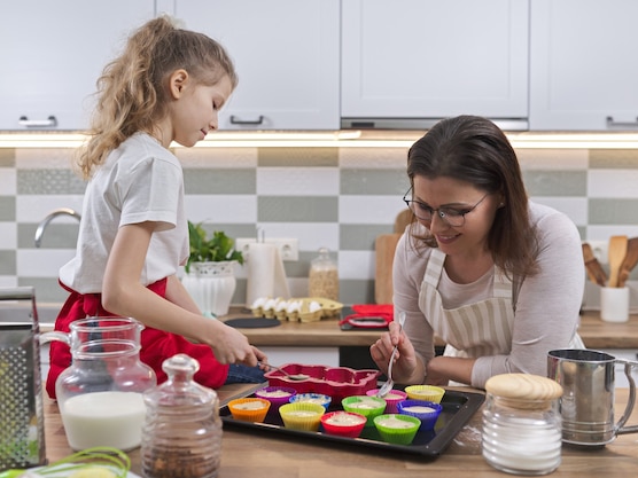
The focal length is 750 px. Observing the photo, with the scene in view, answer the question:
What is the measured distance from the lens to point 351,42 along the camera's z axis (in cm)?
255

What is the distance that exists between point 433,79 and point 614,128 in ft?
2.05

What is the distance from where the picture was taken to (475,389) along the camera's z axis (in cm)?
156

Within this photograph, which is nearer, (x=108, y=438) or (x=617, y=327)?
(x=108, y=438)

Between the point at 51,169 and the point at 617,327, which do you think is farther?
the point at 51,169

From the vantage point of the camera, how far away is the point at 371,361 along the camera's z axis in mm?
2377

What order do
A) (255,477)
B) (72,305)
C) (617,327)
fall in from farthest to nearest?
(617,327) → (72,305) → (255,477)

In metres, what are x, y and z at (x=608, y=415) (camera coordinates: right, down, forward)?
(0.42, 0.25, 1.08)

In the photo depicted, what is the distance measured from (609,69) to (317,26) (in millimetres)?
996

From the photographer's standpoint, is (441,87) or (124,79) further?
(441,87)

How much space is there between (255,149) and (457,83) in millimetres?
844

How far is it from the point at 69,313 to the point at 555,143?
6.69ft

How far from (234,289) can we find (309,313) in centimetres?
39

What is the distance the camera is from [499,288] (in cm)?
168

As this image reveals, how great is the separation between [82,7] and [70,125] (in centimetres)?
41

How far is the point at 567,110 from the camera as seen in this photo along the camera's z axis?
253cm

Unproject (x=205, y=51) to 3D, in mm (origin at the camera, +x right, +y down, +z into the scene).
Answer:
(-233, -387, 1530)

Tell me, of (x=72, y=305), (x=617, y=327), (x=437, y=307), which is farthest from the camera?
(x=617, y=327)

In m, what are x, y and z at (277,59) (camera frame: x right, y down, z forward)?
(-0.14, -0.62, 2.55)

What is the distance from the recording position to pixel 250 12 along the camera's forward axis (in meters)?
2.55

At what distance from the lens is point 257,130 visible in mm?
2574

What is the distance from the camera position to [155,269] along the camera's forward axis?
148 cm

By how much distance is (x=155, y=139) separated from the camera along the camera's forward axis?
58.2 inches
